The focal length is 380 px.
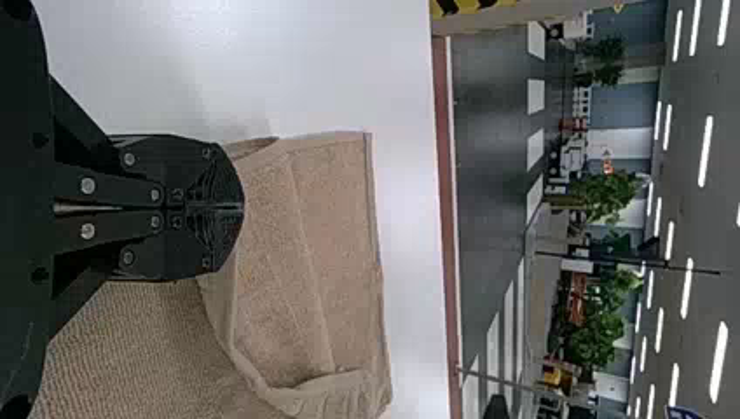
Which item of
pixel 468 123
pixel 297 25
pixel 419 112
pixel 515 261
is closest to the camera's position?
pixel 297 25

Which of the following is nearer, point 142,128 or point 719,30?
point 142,128

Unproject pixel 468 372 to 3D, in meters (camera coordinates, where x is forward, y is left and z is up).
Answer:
(3.396, -0.888, -1.488)

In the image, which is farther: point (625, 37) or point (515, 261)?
point (625, 37)

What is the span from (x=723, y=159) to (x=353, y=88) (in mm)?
7703

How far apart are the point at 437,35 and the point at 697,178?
713.9 centimetres

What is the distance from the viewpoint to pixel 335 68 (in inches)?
14.97

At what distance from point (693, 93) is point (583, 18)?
283.7 cm

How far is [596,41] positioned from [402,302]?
14.909 meters

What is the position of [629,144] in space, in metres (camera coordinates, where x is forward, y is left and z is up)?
(12.805, -8.852, 2.185)

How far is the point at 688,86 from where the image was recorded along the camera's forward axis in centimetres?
819.4

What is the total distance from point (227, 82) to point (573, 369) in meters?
10.550

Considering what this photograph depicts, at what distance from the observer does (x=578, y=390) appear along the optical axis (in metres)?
9.205

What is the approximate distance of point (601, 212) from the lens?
788.8 centimetres

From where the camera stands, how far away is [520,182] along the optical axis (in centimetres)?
577.6

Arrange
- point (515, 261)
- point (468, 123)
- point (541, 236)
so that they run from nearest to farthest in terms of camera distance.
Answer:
point (468, 123) → point (515, 261) → point (541, 236)

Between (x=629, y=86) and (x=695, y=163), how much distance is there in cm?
660.8

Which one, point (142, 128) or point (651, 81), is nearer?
point (142, 128)

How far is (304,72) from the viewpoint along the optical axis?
1.150 feet

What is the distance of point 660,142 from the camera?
10777mm

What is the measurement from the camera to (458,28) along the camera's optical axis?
2.424 m

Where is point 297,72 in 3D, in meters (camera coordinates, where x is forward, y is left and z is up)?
(0.345, 0.066, 0.124)

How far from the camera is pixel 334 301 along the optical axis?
363 mm
